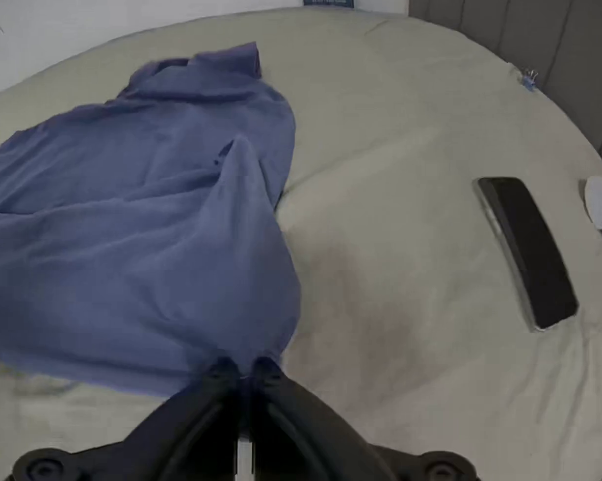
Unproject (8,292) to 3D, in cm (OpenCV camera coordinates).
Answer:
(-23.2, 4.5, 13.5)

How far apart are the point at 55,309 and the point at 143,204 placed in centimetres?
10.7

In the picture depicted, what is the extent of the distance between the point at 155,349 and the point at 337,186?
0.172 m

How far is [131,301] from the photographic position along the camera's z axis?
0.500 ft

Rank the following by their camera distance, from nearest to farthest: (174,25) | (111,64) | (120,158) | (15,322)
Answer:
(15,322) → (120,158) → (111,64) → (174,25)

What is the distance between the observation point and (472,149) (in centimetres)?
25.1

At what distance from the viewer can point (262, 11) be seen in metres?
0.692

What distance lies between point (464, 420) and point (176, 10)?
1136 mm

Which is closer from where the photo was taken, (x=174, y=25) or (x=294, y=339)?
(x=294, y=339)

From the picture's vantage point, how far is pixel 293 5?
0.730 metres

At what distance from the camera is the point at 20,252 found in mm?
153

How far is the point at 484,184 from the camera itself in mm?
225

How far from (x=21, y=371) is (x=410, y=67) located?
571 millimetres

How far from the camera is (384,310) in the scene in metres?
0.166

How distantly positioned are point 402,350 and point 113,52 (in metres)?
0.871

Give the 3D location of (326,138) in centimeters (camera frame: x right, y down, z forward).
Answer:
(2.6, -9.4, 24.8)

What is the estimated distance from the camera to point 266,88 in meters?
0.280

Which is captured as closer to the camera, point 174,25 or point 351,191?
point 351,191

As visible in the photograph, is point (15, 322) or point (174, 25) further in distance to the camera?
point (174, 25)

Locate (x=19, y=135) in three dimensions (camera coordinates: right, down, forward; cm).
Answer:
(-41.7, -16.7, 25.1)

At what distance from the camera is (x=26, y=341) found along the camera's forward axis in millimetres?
125

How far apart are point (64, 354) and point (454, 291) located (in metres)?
0.268

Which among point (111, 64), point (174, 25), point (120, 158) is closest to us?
point (120, 158)
